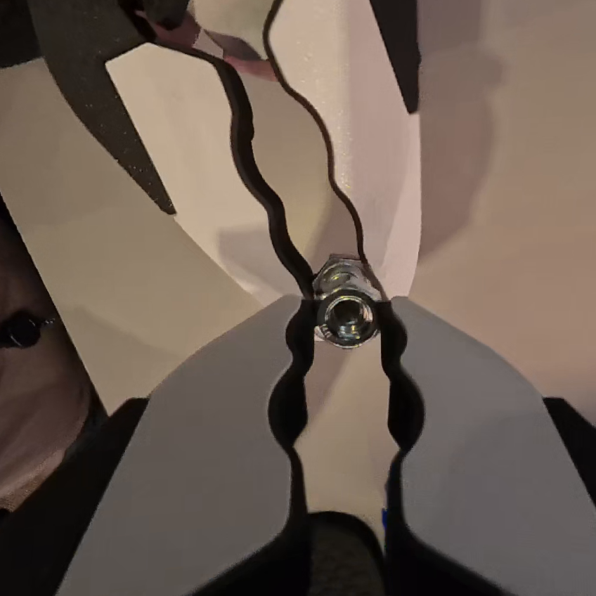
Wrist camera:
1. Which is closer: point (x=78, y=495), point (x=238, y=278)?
point (x=78, y=495)
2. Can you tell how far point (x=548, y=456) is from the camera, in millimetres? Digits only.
79
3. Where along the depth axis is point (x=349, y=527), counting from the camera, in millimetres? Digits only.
491
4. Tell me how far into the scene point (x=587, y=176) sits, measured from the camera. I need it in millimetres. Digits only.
402
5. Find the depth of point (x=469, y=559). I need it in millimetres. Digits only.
65
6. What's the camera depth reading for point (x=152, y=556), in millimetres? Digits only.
70
